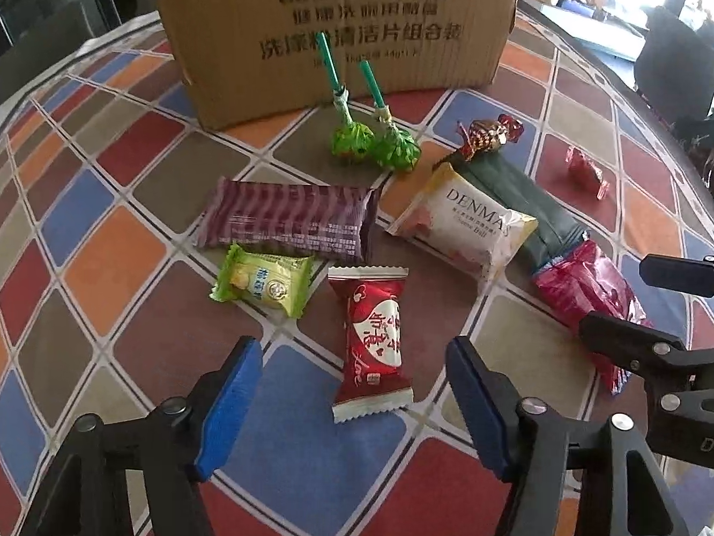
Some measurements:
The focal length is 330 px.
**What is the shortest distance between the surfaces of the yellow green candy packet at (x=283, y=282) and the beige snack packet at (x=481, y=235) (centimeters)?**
3.9 centimeters.

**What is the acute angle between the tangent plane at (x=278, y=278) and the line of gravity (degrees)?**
67°.

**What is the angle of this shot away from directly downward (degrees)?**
26°.

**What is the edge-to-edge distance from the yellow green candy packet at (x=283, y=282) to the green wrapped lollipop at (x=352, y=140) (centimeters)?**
6.3 centimeters.

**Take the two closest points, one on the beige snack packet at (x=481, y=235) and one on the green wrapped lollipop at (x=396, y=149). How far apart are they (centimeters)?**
1.4 centimeters.

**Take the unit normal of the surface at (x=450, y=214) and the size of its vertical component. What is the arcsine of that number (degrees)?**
70°.

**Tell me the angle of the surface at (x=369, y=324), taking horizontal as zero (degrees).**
3°.

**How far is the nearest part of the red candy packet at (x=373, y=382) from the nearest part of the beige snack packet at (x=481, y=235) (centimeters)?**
1.5 centimeters.

